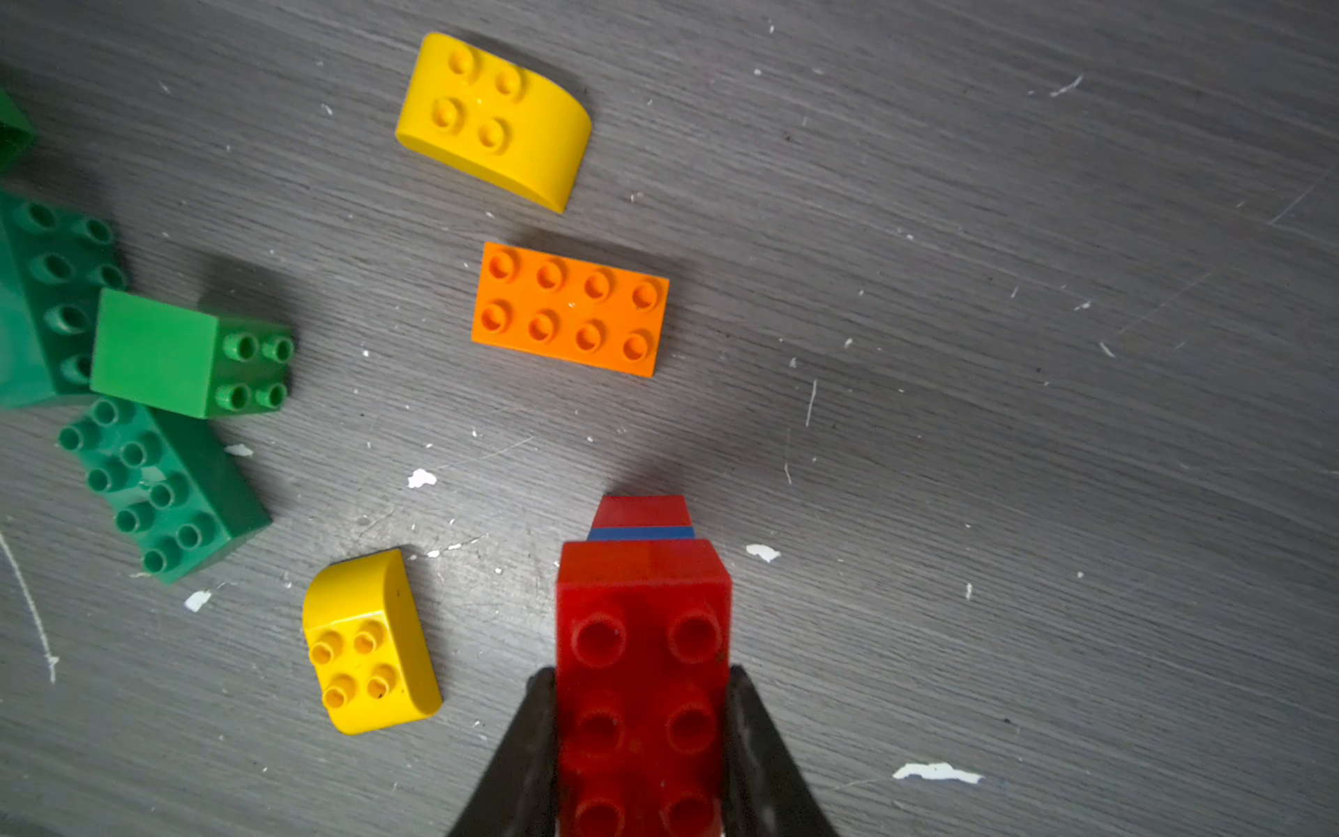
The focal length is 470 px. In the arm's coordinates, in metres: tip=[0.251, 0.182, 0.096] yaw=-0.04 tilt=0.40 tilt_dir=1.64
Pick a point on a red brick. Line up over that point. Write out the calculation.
Red brick: pixel (641, 688)
Going straight down, the gripper lands at: (648, 690)
Gap right in the picture ≈ 0.000 m
Gap up in the picture ≈ 0.007 m
Picture right, in the arm's axes = (cos(yaw), sin(yaw)) = (cos(-0.04), sin(-0.04)) = (0.999, -0.040)
Picture up, in the arm's axes = (-sin(yaw), cos(yaw)) = (0.040, 0.999)
Move = gap right × picture right + gap up × picture up = 0.000 × (0.999, -0.040) + 0.007 × (0.040, 0.999) = (0.000, 0.007) m
New position = tip + move = (0.251, 0.182) + (0.000, 0.007) = (0.251, 0.189) m
Distance to move = √(0.000² + 0.007²) = 0.007 m
Lined up already (within 0.02 m)? 0.007 < 0.02, so yes
